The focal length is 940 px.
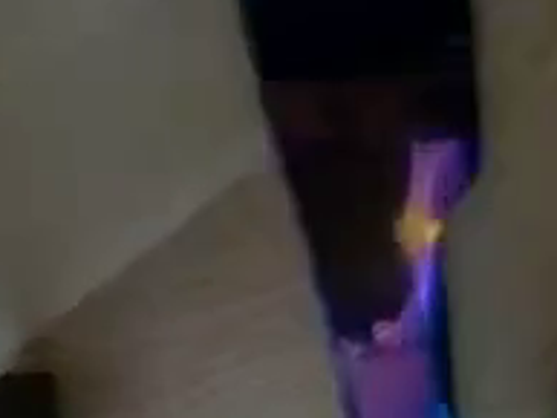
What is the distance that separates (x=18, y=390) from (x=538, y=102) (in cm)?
5.8

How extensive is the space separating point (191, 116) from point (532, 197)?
0.105 ft

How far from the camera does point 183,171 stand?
0.085 metres

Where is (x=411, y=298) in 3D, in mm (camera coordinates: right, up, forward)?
(13, -9, 91)

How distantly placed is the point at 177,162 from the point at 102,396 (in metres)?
0.030

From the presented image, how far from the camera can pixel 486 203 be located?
3.43 inches

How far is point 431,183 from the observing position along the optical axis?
8.6cm

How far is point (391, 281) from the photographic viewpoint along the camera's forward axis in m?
0.090

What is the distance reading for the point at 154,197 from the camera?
0.286 feet

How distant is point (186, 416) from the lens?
9.7 cm

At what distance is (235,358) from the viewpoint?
3.70 inches

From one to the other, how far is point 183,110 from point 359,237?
0.020 metres

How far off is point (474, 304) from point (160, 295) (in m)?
0.031

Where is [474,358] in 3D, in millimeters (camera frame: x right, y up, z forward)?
(19, -15, 95)

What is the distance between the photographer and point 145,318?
92 mm

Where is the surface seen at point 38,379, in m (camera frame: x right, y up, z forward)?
(-0.026, -0.018, 0.098)

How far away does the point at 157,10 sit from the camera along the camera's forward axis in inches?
3.12
